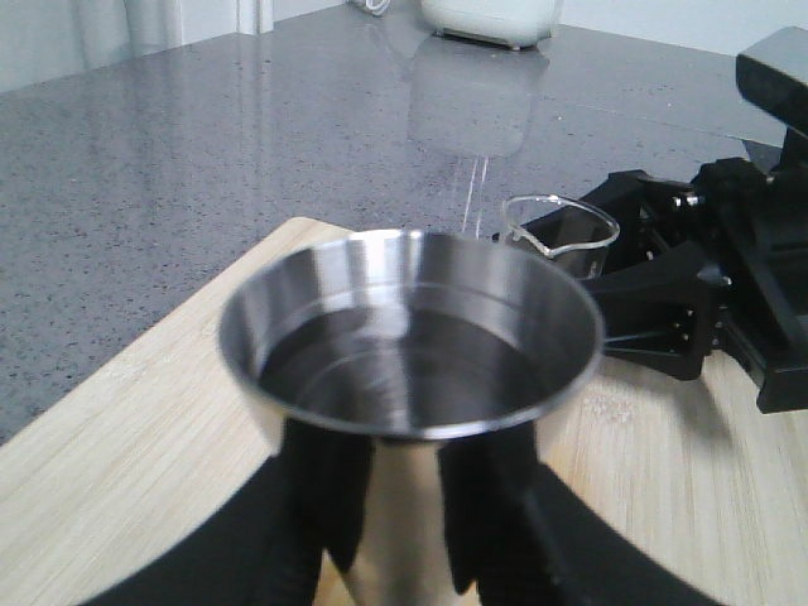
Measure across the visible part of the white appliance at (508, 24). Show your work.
True size ~ 18.3 cm
Edges: (432, 24), (556, 24)
Size in the image = 556 - 432 = 124 px
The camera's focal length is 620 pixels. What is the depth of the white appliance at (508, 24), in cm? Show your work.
Distance = focal length * true size / size in the image = 620 * 18.3 / 124 = 91.5 cm
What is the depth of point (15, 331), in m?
0.27
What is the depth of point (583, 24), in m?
1.20
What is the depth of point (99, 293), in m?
0.30
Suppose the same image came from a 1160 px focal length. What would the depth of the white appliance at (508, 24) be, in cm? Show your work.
Distance = focal length * true size / size in the image = 1160 * 18.3 / 124 = 171.2 cm
